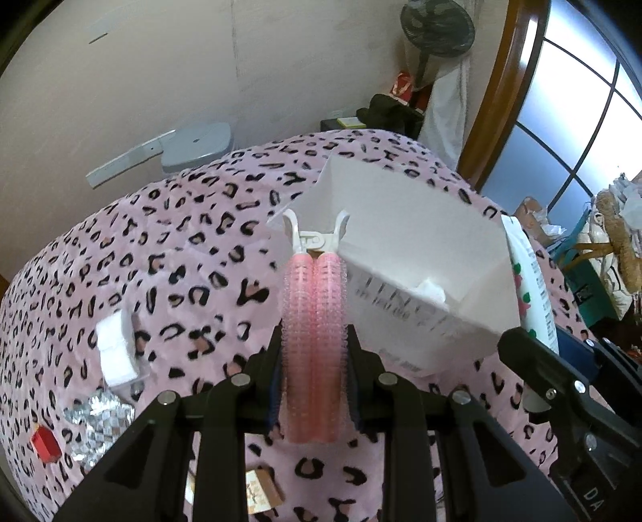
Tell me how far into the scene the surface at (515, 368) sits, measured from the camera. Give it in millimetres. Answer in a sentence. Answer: The depth of the surface at (515, 368) is 77 millimetres.
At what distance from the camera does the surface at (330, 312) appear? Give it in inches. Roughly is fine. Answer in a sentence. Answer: The distance from the camera to the surface at (330, 312) is 4 inches.
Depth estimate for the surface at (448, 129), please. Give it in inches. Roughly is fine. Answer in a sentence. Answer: In camera coordinates, the surface at (448, 129) has a depth of 38 inches.
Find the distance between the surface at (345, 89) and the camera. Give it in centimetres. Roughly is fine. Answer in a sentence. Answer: The distance between the lens and the surface at (345, 89) is 103 centimetres.
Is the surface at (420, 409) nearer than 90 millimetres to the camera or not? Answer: yes
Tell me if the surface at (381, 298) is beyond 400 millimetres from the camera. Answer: no
